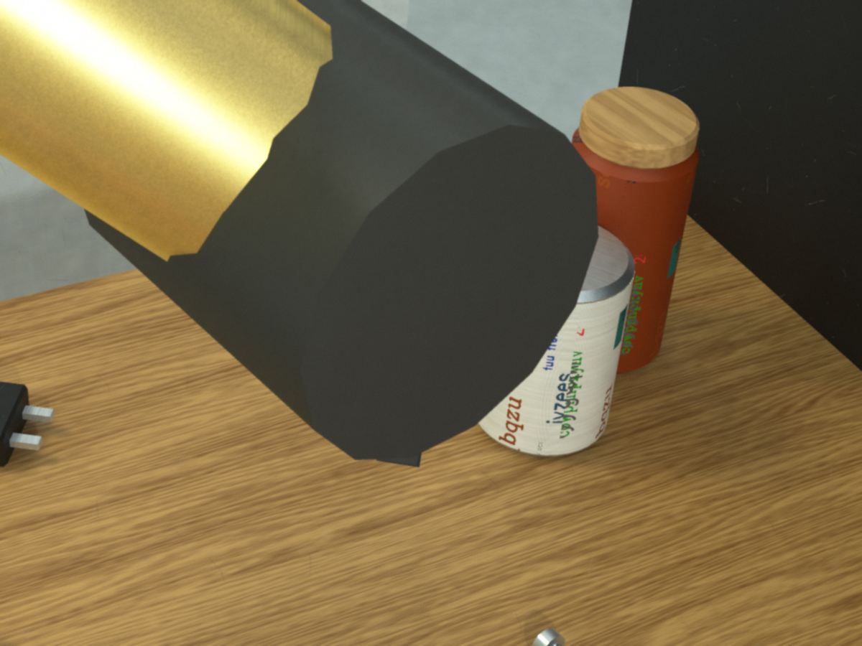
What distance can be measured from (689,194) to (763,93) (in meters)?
0.130

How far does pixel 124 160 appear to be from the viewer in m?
0.350

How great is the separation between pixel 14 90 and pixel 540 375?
0.574 metres

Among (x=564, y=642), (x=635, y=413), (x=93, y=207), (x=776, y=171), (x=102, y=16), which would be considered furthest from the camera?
(x=776, y=171)

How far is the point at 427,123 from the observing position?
0.347 meters

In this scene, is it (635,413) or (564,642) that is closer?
(564,642)

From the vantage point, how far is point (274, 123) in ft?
1.161

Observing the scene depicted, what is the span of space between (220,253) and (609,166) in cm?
56.7

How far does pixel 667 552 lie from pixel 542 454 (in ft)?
0.287

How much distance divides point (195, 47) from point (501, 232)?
0.243ft

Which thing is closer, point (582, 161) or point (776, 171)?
point (582, 161)

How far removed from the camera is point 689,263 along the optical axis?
1083 mm

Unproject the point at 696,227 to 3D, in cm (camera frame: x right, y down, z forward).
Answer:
(17.0, -6.1, 111.6)

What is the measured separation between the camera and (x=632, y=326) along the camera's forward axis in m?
0.962

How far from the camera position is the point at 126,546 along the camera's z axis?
0.853 meters

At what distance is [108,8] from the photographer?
1.103 ft

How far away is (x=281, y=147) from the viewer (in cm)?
35.2

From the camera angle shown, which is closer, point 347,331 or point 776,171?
point 347,331

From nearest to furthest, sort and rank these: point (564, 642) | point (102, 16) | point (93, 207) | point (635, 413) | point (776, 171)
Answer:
point (102, 16)
point (93, 207)
point (564, 642)
point (635, 413)
point (776, 171)

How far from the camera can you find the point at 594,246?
1.287 feet

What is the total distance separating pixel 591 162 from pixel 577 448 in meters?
0.151

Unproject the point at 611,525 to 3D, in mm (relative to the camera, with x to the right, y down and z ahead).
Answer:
(92, 103, 892)

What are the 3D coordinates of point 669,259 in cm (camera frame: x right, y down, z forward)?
(12.9, -3.4, 94.6)
